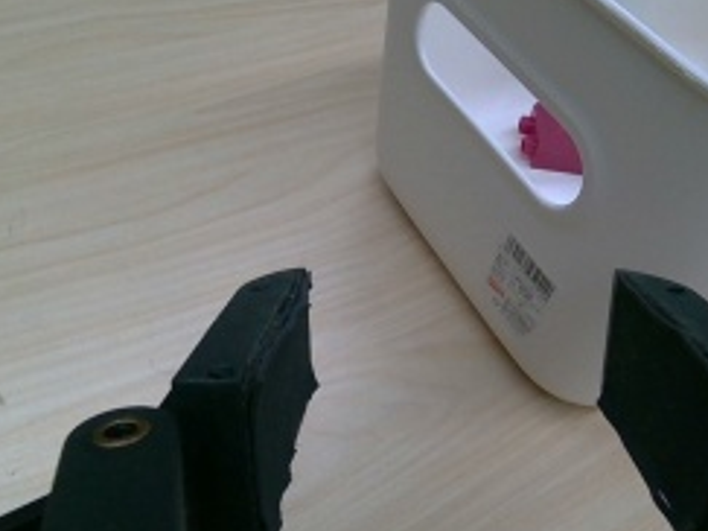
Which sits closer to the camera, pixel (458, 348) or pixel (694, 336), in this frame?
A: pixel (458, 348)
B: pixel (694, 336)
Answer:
B: pixel (694, 336)
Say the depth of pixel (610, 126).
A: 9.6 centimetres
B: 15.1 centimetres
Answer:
B: 15.1 centimetres
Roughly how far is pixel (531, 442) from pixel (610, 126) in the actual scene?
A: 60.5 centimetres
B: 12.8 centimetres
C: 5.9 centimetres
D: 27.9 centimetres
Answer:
B: 12.8 centimetres
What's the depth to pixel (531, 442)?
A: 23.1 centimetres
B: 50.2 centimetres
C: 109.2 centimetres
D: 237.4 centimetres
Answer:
A: 23.1 centimetres
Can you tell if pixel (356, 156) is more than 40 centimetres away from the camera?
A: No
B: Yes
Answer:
A: No
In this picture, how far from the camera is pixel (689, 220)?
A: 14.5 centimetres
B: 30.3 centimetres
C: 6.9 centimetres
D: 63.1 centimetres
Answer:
A: 14.5 centimetres
